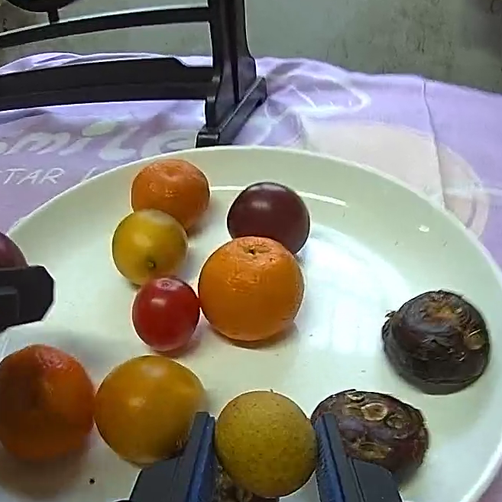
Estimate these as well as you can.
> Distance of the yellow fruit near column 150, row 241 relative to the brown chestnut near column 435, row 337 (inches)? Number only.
5.2
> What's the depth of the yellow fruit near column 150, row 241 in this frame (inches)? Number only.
8.3
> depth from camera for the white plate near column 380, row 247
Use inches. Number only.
9.6
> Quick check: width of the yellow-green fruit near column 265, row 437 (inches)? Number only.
0.9
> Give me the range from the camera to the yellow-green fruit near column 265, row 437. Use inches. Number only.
4.1
